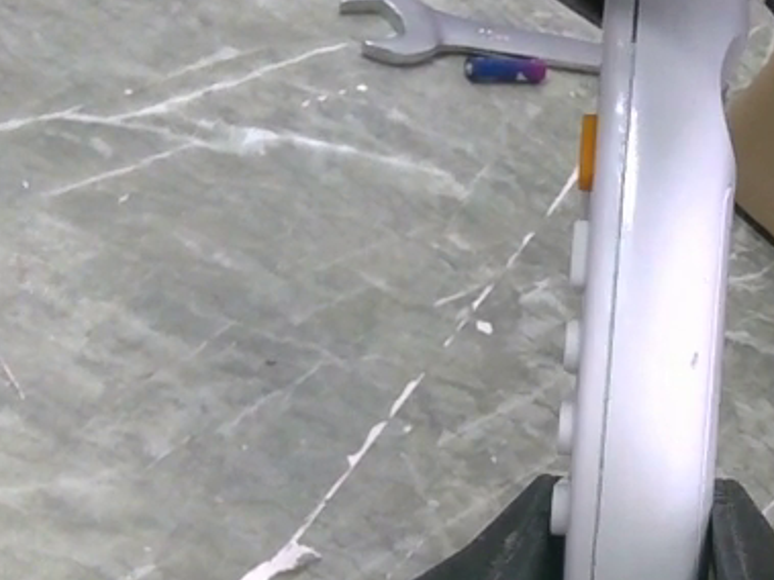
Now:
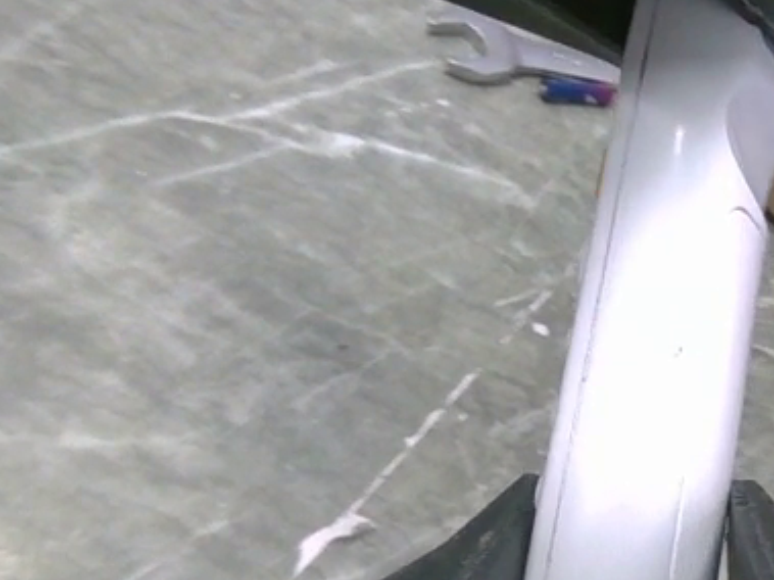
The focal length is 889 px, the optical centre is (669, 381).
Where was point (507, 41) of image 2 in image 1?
[428, 18]
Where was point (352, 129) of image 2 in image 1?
[263, 122]
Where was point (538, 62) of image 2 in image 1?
[462, 39]
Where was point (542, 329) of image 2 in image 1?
[486, 327]
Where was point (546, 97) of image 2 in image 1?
[472, 76]
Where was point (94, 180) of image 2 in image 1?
out of view
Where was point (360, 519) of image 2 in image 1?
[303, 549]
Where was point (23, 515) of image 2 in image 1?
out of view
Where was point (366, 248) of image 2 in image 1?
[288, 252]
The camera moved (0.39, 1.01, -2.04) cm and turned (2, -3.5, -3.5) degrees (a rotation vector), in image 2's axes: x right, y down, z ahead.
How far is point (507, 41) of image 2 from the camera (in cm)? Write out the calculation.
Match in image 1: (428, 18)
Lens distortion: small
Without the rotation = (428, 18) rotated by (-2, 3.5, 3.5) degrees = (509, 46)
Disparity in y = 46 - 41 = 5 px, too small to triangulate
Estimated depth ≈ 46.8 cm
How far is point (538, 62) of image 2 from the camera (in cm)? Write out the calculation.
Match in image 1: (462, 39)
Lens distortion: small
Without the rotation = (462, 39) rotated by (-2, 3.5, 3.5) degrees = (540, 68)
Disparity in y = 68 - 62 = 6 px, too small to triangulate
Estimated depth ≈ 47.4 cm
